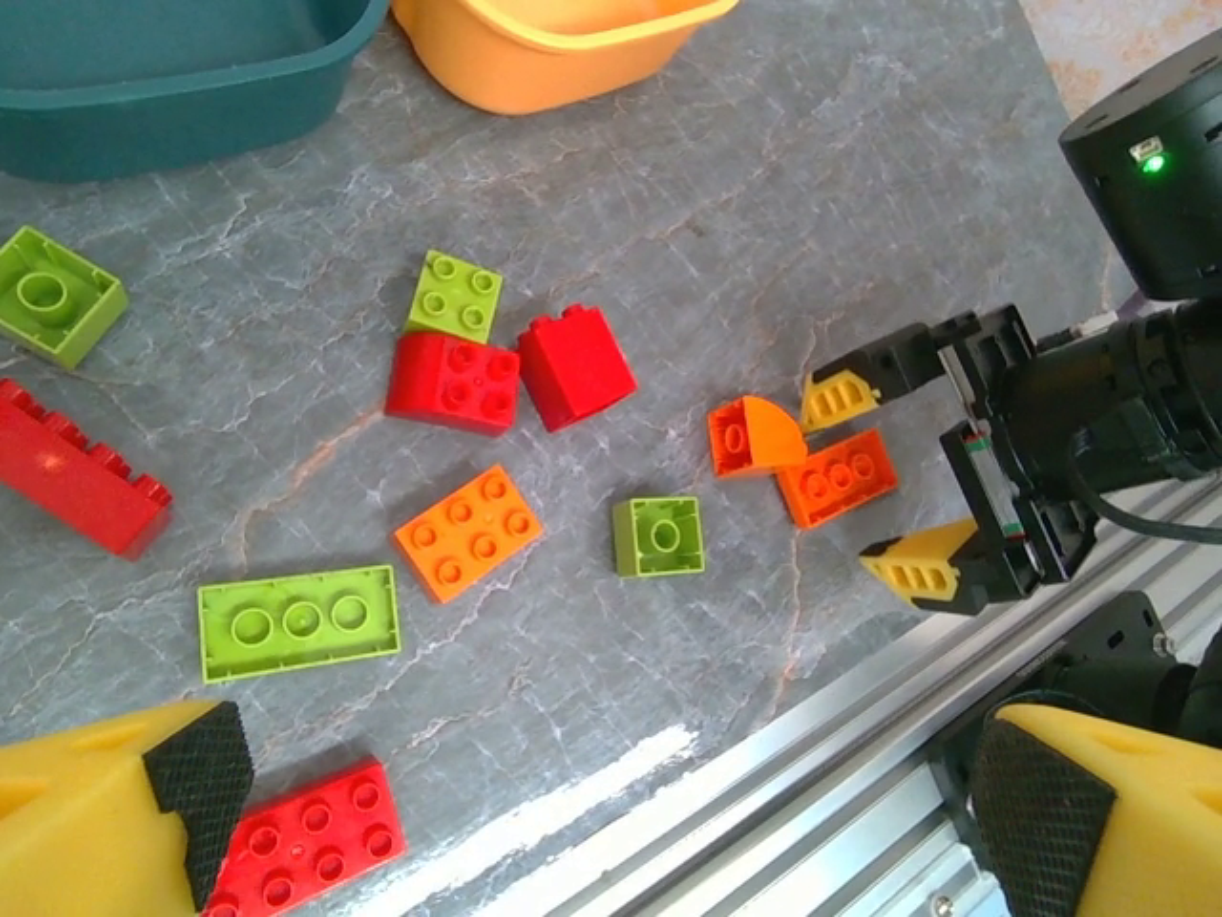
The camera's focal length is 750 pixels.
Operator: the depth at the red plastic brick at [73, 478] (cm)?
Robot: about 22.3 cm
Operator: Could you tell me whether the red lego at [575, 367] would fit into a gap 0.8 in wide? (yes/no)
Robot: no
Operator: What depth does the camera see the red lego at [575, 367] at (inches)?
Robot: about 11.8 in
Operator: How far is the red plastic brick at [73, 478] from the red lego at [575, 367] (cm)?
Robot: about 17.2 cm
